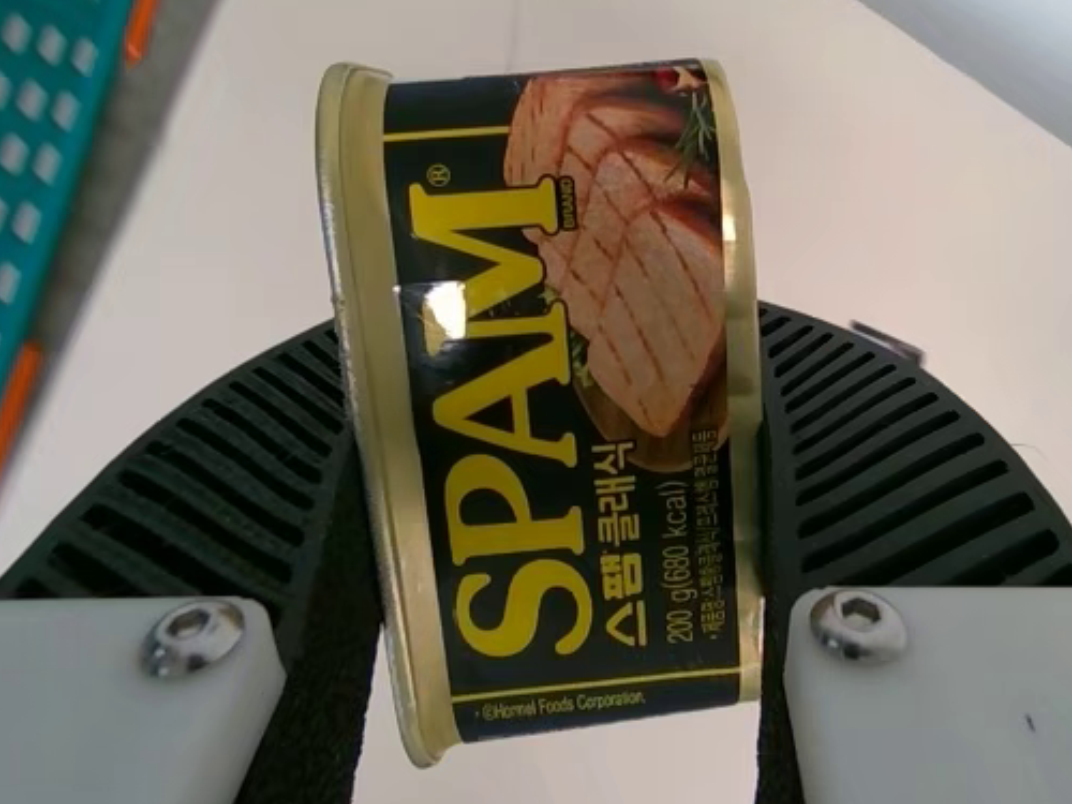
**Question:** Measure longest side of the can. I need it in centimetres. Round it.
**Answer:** Roughly 8 cm at its longest.

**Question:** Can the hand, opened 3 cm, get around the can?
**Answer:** no

